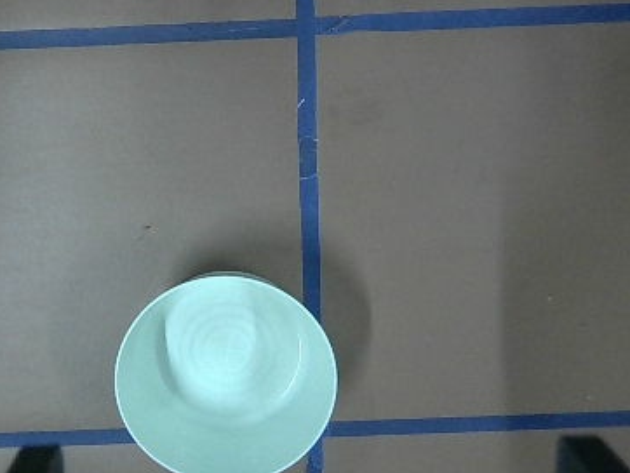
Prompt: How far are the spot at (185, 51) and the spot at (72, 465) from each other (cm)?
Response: 26.1 cm

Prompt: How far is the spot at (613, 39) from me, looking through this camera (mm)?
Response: 447 mm

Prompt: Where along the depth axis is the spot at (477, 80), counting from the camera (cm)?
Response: 44.8 cm

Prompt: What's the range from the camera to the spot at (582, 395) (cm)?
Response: 50.5 cm

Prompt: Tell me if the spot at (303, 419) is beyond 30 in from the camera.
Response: no

